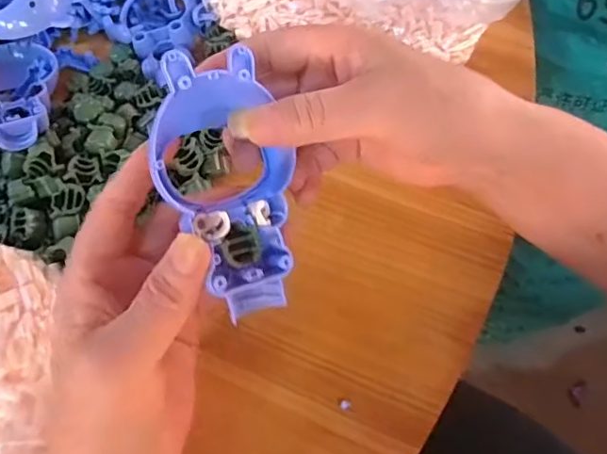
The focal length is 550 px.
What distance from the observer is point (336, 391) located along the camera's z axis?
301 millimetres

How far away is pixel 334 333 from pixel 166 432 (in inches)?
4.53

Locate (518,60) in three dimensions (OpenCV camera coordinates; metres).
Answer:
(0.151, -0.119, 0.385)

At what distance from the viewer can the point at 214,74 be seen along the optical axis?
209 millimetres

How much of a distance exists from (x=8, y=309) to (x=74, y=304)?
0.084m

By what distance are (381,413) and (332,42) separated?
0.185m

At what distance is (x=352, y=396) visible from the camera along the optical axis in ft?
0.986

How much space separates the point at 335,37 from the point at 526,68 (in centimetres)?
21.3

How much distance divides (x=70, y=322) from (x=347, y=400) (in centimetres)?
15.0

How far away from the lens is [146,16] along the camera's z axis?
0.389 metres

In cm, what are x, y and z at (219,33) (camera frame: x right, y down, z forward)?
(-6.1, -13.9, 37.6)

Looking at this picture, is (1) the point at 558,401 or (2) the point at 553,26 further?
(1) the point at 558,401

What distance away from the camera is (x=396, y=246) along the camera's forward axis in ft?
1.095

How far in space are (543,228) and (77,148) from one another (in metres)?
0.261

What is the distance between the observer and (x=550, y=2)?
52.1 centimetres

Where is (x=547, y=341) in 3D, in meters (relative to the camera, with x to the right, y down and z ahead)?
(0.431, 0.194, 1.061)

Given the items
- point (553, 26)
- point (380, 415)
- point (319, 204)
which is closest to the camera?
point (380, 415)

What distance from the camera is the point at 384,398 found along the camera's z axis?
300mm

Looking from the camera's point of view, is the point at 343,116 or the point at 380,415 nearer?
the point at 343,116

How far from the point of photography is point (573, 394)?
3.496 ft

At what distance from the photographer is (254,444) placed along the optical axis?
290 mm

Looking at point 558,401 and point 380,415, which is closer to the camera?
point 380,415

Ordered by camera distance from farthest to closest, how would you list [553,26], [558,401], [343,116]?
[558,401], [553,26], [343,116]
